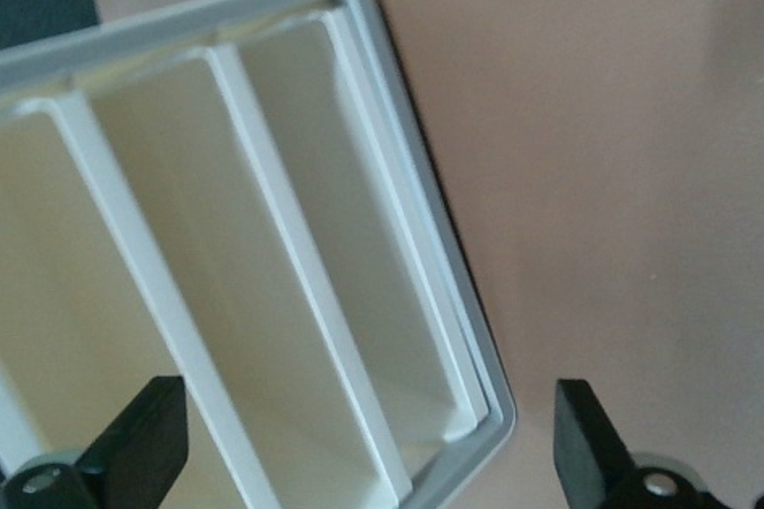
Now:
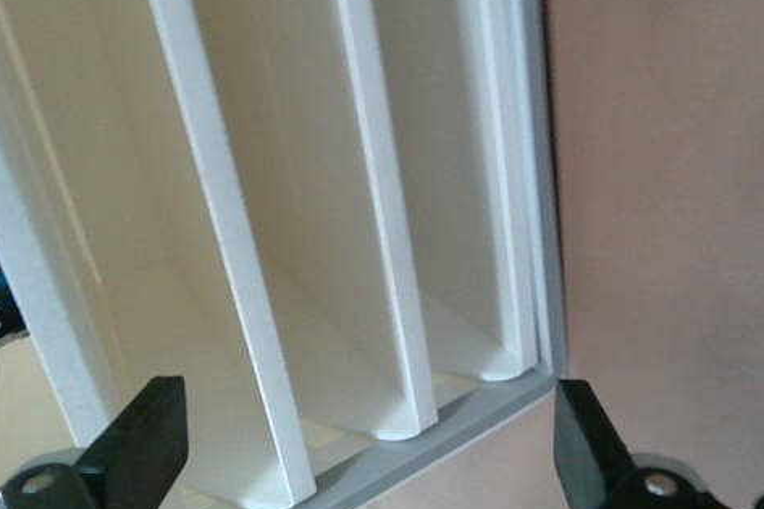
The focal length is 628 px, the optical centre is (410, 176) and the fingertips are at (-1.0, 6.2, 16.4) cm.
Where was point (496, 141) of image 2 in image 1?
[402, 225]
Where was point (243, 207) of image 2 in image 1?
[197, 334]
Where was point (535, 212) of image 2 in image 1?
[450, 276]
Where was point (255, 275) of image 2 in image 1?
[220, 394]
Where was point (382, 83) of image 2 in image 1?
[294, 201]
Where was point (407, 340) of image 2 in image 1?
[367, 419]
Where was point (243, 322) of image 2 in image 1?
[216, 439]
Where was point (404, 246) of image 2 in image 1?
[345, 334]
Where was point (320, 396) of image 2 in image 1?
[301, 500]
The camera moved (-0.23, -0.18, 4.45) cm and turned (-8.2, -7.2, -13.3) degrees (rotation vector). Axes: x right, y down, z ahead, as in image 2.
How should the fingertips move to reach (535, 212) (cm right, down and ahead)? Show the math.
In image 1: (450, 276)
Lens distortion: small
Corrected for the turn = (450, 276) rotated by (8.2, 7.2, 13.3) degrees = (515, 202)
Disparity in x = 515 - 535 = -20 px
Pixels from centre = 515 - 410 = 105 px
Depth = (focal length * move right - pixels from centre * move ahead) / disparity = (628 * (-0.23) - 105 * 4.45) / (-20) = (-144.44 - 467.25) / (-20) = -611.69 / (-20) = 30.6 cm
Right of the camera = (x - centre x) * depth / focal length = (535 - 410) * 30.6 / 628 = 6.1 cm
Down from the camera = (y - centre y) * depth / focal length = (212 - 176) * 30.6 / 628 = 1.8 cm
From the fingertips = (right, down, depth) - fingertips = (6.1, 1.8, 30.6) - (-1.0, 6.2, 16.4) = (7.1, -4.4, 14.2) cm
Between the fingers? no
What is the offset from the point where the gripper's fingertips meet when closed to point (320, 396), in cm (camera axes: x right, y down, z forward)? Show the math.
In image 1: (301, 500)
Lens distortion: small
Corrected for the turn = (301, 500) rotated by (8.2, 7.2, 13.3) degrees = (328, 367)
Disparity in y = 367 - 396 = -29 px
Pixels from centre = 367 - 176 = 191 px
Depth = (focal length * move down - pixels from centre * move ahead) / disparity = (628 * (-0.18) - 191 * 4.45) / (-29) = (-113.04 - 849.95) / (-29) = -962.99 / (-29) = 33.2 cm
Right of the camera = (x - centre x) * depth / focal length = (320 - 410) * 33.2 / 628 = -4.8 cm
Down from the camera = (y - centre y) * depth / focal length = (396 - 176) * 33.2 / 628 = 11.6 cm
From the fingertips = (right, down, depth) - fingertips = (-4.8, 11.6, 33.2) - (-1.0, 6.2, 16.4) = (-3.8, 5.4, 16.8) cm
Between the fingers? no
